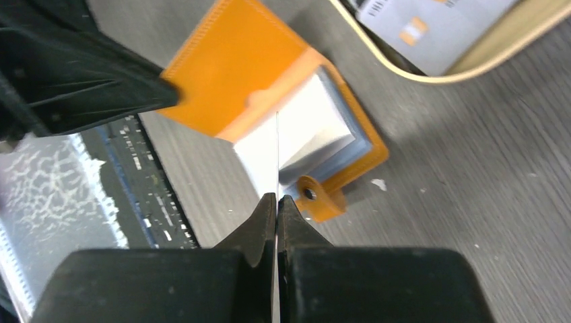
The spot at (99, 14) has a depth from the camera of 31 centimeters.
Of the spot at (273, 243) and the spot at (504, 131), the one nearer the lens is the spot at (273, 243).
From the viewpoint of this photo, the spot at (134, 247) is 35 centimeters away.
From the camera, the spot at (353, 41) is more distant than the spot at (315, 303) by 16 centimeters.
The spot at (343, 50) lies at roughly 20 centimeters from the camera.
